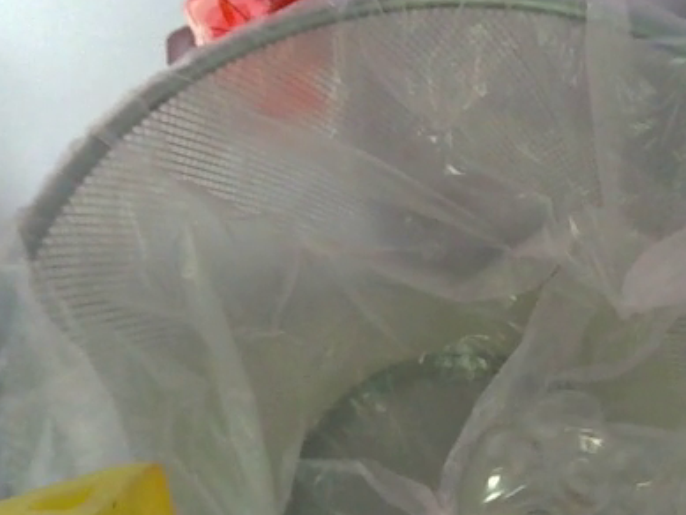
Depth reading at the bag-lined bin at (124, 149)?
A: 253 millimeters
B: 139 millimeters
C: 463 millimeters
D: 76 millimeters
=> A
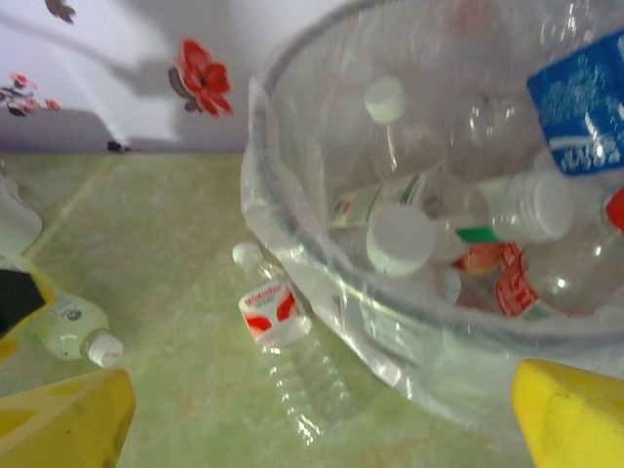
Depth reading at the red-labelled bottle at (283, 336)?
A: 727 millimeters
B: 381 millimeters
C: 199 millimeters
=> B
